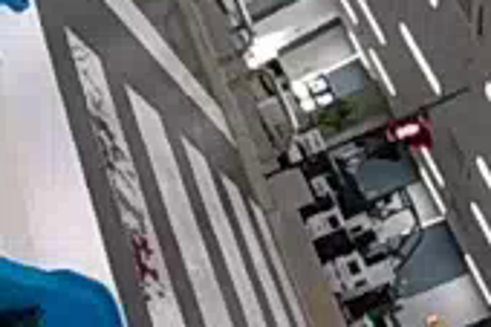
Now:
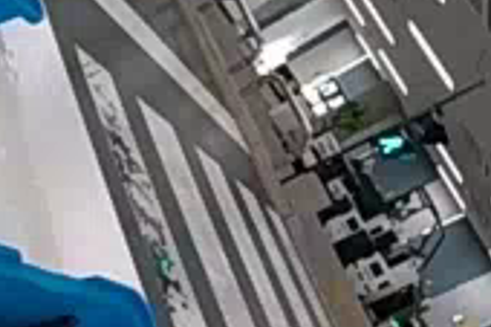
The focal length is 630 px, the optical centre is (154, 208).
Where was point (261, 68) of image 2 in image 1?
[251, 61]
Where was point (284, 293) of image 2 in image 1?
[261, 287]
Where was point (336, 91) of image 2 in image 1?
[325, 88]
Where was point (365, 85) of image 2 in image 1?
[354, 84]
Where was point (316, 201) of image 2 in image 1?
[298, 197]
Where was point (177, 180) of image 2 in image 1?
[161, 170]
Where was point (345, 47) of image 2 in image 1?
[336, 45]
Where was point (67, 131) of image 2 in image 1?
[48, 120]
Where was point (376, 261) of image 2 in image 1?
[354, 260]
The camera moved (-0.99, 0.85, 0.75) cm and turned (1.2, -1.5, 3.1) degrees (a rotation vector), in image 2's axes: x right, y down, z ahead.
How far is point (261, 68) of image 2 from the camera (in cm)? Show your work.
Match in image 1: (251, 61)
Lens distortion: small
Without the rotation = (251, 61) rotated by (-1.2, 1.5, -3.1) degrees = (260, 69)
Parallax in x = 260 − 261 = -1 px, too small to triangulate
Estimated depth ≈ 827.1 cm
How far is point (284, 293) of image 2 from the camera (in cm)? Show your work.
Match in image 1: (261, 287)
Lens distortion: small
Without the rotation = (261, 287) rotated by (-1.2, 1.5, -3.1) degrees = (283, 294)
Parallax in x = 283 − 284 = -1 px, too small to triangulate
Estimated depth ≈ 520.0 cm
